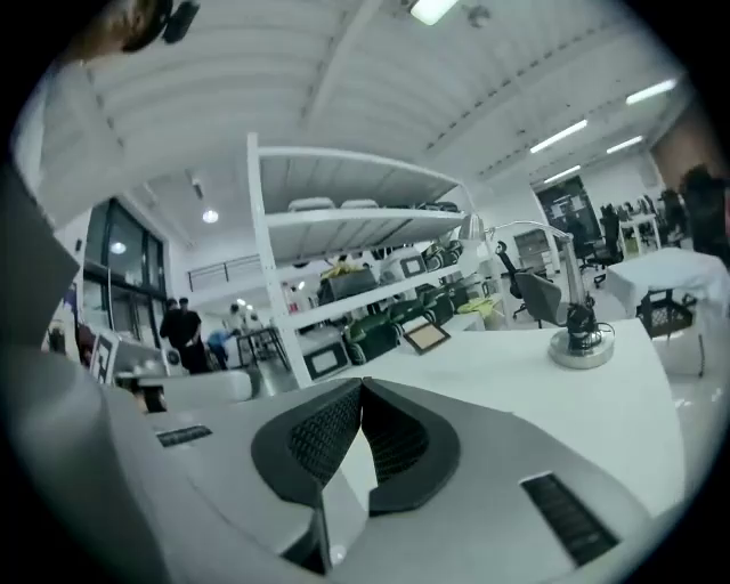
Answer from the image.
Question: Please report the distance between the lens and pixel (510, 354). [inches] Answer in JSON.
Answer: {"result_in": 13.9}

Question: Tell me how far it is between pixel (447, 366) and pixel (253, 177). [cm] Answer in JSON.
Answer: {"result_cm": 103.3}

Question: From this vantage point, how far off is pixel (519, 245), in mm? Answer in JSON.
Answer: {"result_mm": 3458}

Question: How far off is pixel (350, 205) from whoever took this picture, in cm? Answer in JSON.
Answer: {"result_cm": 106.4}

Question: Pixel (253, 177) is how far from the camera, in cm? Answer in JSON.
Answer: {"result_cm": 60.3}

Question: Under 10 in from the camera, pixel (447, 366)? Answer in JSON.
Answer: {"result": false}

